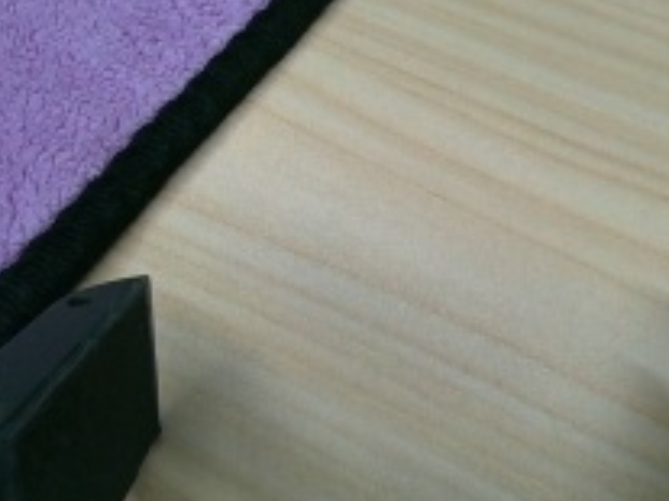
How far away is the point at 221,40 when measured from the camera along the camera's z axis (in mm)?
142

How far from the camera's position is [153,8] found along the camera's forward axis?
14.8cm

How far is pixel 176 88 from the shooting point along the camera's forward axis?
136mm

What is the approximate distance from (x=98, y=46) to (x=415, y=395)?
3.71 inches

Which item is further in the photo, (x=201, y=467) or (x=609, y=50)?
(x=609, y=50)

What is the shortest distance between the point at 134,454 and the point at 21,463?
29mm

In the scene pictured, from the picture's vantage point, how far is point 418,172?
12.5cm

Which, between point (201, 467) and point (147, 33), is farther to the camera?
point (147, 33)

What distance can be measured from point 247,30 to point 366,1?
0.026 metres

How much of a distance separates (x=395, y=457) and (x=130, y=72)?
0.089m

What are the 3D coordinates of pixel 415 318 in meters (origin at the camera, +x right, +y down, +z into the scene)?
(0.013, 0.011, 0.111)

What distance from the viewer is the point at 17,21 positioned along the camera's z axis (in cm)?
14.7

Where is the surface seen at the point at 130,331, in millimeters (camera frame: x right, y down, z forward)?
(-23, 9, 81)

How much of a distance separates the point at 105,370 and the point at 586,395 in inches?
2.73

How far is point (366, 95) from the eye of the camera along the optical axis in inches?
5.30

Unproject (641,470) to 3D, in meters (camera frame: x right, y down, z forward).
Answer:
(0.044, 0.031, 0.098)

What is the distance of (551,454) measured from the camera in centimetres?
10.0

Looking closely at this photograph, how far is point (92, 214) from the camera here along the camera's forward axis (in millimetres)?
122

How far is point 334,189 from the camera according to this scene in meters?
0.124

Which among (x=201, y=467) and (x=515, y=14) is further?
(x=515, y=14)
